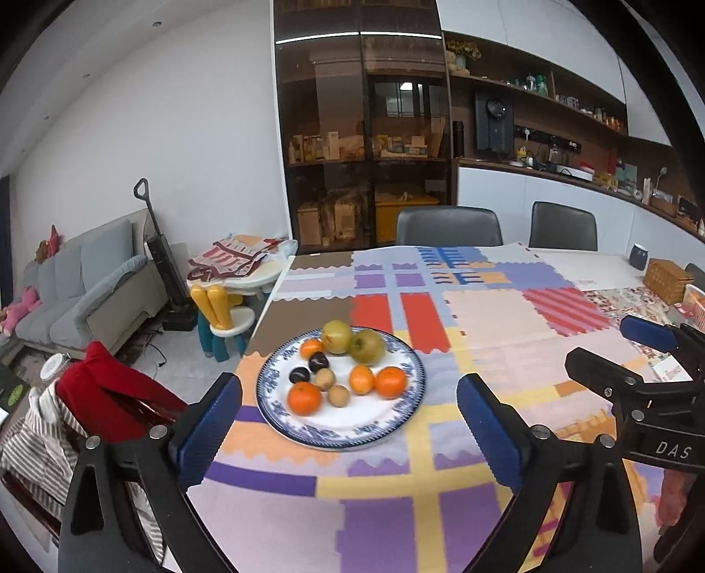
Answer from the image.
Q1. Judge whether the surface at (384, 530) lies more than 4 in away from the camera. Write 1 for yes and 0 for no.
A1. 1

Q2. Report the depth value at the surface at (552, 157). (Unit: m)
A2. 1.253 m

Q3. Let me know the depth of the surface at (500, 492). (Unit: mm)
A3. 190 mm

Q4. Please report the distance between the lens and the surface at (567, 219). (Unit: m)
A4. 0.821 m

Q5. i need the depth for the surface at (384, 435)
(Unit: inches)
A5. 10.1 in

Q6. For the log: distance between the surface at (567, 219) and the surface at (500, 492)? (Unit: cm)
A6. 111.9 cm

